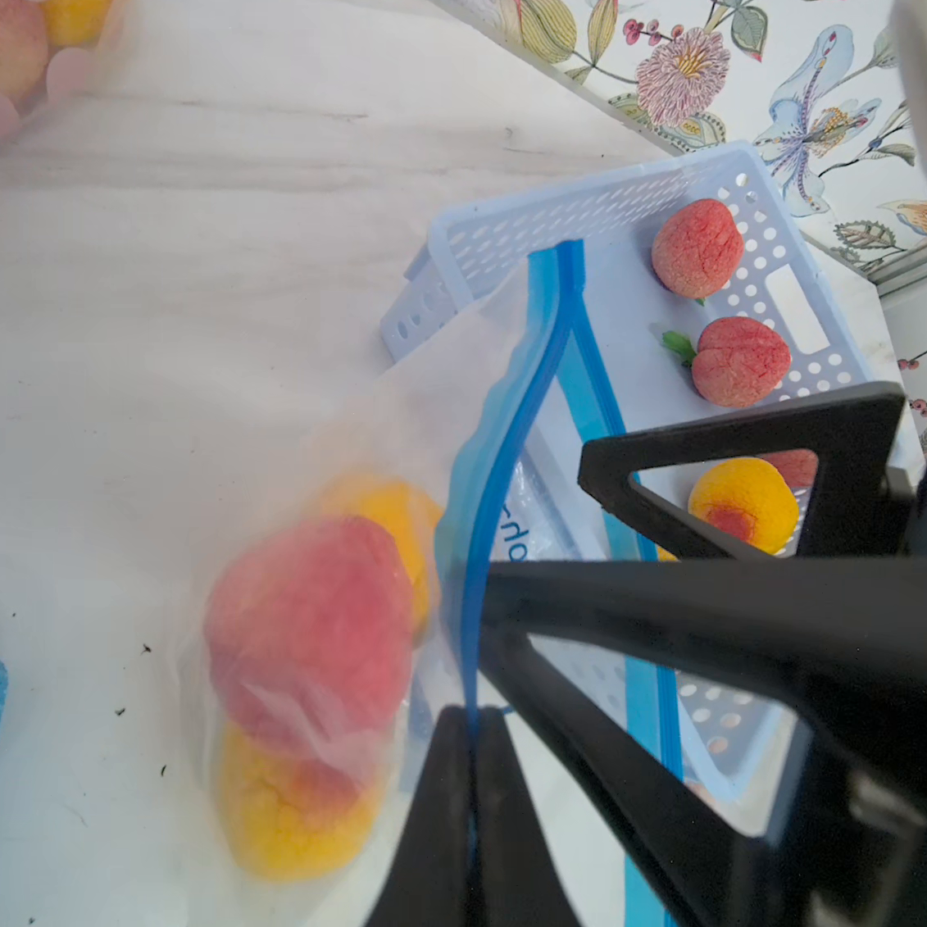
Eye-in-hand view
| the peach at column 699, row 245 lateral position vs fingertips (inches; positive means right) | 6.5 |
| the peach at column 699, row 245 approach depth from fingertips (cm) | 34.6 |
